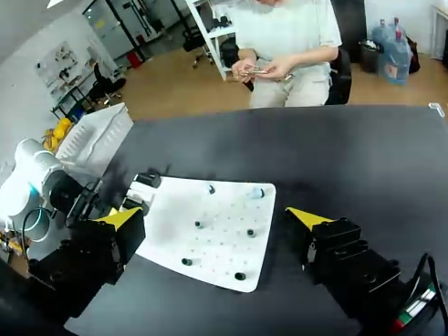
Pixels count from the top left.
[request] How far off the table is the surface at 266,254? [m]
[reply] It's 0.000 m up.
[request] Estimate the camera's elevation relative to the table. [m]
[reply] The camera is at 0.260 m.
